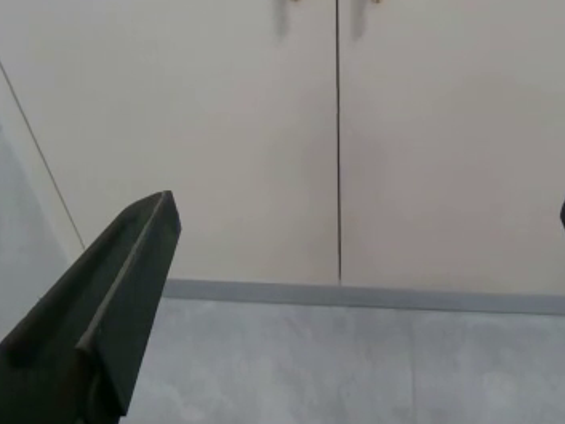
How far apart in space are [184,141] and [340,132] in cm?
20.5

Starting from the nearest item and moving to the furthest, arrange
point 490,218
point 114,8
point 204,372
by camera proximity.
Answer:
point 114,8, point 490,218, point 204,372

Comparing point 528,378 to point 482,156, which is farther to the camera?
point 528,378

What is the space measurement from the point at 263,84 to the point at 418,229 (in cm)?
31.4

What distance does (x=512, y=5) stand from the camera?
53.3 centimetres

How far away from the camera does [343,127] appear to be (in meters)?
0.66

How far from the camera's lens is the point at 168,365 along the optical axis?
0.92m

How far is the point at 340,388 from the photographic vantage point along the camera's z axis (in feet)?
2.79

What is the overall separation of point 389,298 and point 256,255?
0.28 metres

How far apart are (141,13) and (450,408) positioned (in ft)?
2.33

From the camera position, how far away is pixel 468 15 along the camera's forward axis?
54.8 cm

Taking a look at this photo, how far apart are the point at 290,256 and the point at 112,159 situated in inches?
11.74

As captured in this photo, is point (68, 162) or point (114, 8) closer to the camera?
point (114, 8)

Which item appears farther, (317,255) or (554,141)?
(317,255)

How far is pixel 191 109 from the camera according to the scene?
2.215ft

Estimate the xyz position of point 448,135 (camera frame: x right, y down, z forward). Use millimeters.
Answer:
(211, -98, 649)

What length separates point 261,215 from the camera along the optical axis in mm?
782

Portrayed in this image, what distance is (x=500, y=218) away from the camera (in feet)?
2.38

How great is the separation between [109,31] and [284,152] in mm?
249

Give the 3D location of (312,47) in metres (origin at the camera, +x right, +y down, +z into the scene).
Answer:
(0.036, -0.187, 0.598)

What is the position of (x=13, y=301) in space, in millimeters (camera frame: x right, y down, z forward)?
(-378, 127, 771)

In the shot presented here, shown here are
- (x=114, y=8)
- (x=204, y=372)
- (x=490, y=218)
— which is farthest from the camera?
(x=204, y=372)

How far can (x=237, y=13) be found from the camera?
1.919ft
